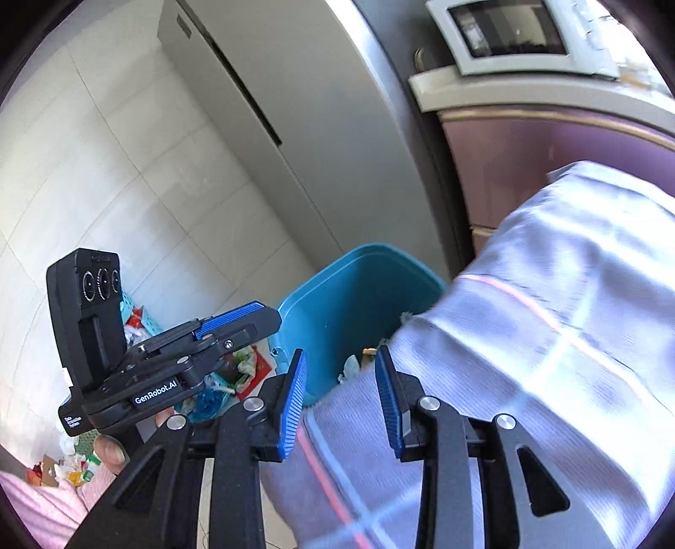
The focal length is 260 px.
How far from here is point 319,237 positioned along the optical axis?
1.123 meters

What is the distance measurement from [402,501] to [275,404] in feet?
0.287

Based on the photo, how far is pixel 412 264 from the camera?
0.288m

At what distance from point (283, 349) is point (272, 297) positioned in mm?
1111

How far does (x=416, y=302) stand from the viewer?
0.324m

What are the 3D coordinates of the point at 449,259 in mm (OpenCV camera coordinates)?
(309, -94, 680)

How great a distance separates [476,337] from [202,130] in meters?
1.301

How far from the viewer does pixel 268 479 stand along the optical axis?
13.6 centimetres

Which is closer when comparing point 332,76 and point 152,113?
point 332,76

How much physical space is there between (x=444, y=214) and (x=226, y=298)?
1.059 m

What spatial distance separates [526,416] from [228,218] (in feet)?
4.149

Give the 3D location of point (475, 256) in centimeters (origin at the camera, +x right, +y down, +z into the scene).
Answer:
(43.0, -11.4, 73.8)

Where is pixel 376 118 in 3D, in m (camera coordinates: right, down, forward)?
(0.080, -0.369, 0.457)

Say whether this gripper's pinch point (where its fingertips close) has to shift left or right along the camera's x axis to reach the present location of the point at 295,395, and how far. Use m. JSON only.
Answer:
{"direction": "left", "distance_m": 0.018}

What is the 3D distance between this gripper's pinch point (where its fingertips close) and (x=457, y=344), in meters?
0.070

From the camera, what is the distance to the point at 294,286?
4.711 ft

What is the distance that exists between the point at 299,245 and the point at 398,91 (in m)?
1.025

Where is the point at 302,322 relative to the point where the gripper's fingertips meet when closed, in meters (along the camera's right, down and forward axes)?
(-0.055, 0.006, 0.249)

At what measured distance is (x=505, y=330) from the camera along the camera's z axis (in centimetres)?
13.1

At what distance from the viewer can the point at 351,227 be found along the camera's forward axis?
88.5 cm

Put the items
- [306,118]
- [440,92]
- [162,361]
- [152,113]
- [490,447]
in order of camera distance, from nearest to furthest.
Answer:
[490,447] < [162,361] < [440,92] < [306,118] < [152,113]

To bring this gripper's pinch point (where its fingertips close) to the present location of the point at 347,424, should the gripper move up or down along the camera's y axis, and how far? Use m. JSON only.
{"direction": "down", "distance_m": 0.042}

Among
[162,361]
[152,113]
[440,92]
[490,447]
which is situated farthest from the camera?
[152,113]

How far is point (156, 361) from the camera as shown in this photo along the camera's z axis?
0.399ft

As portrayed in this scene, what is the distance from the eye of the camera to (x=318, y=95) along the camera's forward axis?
0.490m

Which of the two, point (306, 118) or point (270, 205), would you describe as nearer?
point (306, 118)

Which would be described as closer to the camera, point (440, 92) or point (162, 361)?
point (162, 361)
